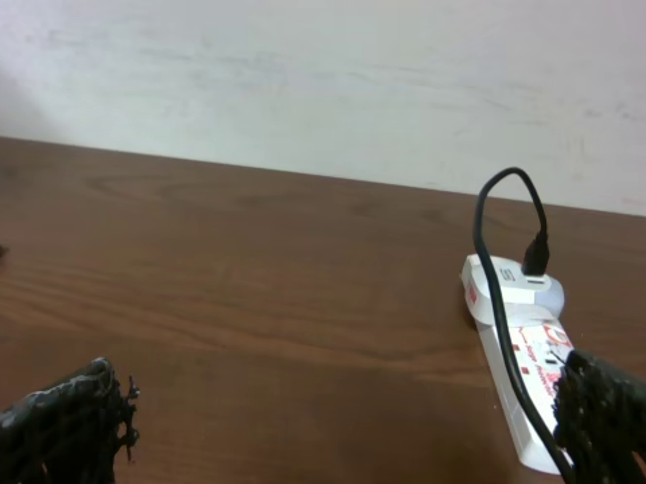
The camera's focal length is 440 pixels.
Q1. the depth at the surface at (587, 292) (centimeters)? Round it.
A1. 41 cm from the camera.

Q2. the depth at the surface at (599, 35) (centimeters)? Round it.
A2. 50 cm from the camera.

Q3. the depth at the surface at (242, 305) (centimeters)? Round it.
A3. 36 cm from the camera.

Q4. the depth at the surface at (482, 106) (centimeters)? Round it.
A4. 55 cm from the camera.

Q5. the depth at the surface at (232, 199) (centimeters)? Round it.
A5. 52 cm from the camera.

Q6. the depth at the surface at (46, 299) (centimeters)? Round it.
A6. 36 cm from the camera.

